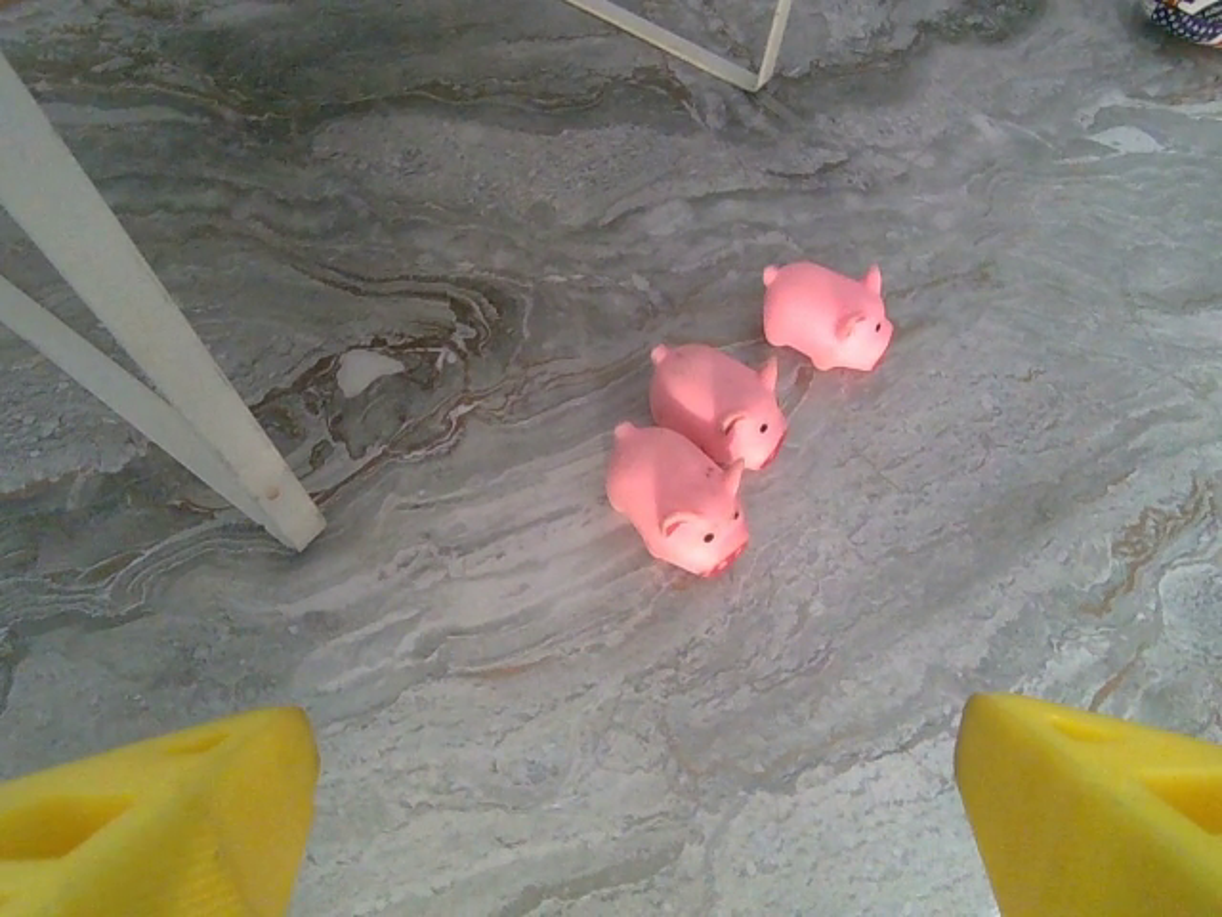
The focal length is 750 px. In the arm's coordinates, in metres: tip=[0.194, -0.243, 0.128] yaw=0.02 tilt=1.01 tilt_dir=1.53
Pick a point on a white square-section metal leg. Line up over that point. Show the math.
White square-section metal leg: at (201, 421)
Going straight down, the gripper lands at: (586, 836)
Offset right in the picture ≈ -0.087 m
Offset up in the picture ≈ 0.070 m
Picture right, in the arm's axes = (cos(yaw), sin(yaw)) = (cos(0.02), sin(0.02)) = (1.000, 0.020)
Picture up, in the arm's axes = (-sin(yaw), cos(yaw)) = (-0.020, 1.000)
Move = offset right · picture right + offset up · picture up = -0.087 · (1.000, 0.020) + 0.070 · (-0.020, 1.000) = (-0.088, 0.068) m
New position = tip + move = (0.194, -0.243) + (-0.088, 0.068) = (0.106, -0.175) m
Distance to move = √((-0.088)² + 0.068²) = 0.111 m
Lined up already (within 0.02 m)? 0.111 ≥ 0.02, so no
